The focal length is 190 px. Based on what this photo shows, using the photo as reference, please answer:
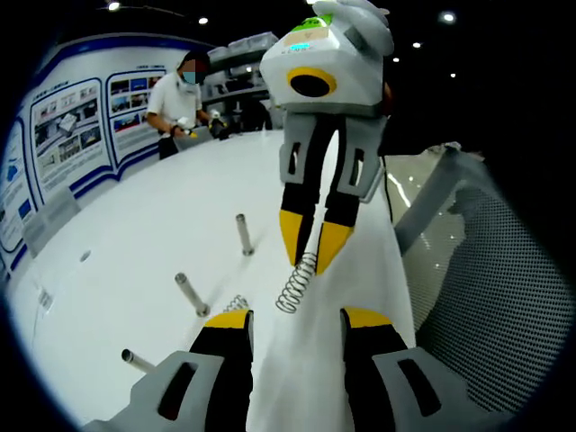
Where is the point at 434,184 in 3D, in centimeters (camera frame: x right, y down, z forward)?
(20.4, -5.2, 21.6)

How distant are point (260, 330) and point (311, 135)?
7.05 inches

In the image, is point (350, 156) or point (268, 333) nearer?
point (350, 156)

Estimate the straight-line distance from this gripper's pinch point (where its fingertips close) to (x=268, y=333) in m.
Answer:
0.070

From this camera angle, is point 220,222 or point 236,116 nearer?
point 220,222

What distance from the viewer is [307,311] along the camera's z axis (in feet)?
0.583

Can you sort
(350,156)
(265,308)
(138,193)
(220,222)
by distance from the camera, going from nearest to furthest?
(350,156)
(265,308)
(220,222)
(138,193)

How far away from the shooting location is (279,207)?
35.6cm

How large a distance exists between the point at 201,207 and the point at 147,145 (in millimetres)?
2297

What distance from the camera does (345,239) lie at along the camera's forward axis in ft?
0.438

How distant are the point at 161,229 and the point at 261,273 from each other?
0.781 ft

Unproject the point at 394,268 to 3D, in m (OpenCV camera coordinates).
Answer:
(0.132, 0.061, 0.216)

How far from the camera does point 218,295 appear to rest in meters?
0.195

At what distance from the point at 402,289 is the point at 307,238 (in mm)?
138

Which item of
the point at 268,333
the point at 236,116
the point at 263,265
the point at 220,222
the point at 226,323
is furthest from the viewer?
the point at 236,116

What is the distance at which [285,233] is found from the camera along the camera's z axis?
0.502 ft

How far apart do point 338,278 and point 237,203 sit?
0.257 m

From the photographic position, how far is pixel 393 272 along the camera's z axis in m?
0.210

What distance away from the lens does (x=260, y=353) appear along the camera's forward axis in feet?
0.460

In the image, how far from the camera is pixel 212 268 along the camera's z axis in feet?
0.757

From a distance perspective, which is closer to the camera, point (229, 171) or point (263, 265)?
point (263, 265)

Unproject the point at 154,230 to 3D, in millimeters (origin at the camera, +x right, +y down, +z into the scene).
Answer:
(-274, 20, 307)

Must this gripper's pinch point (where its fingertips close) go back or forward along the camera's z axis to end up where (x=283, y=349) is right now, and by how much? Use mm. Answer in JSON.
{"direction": "forward", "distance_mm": 28}

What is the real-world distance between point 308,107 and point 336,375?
0.704ft

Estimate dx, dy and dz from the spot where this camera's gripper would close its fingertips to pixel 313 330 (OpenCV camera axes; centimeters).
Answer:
(1.6, 4.6, 4.4)

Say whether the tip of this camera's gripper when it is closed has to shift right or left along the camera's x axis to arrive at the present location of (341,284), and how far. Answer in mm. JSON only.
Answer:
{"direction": "right", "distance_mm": 52}

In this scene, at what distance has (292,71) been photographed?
0.257 feet
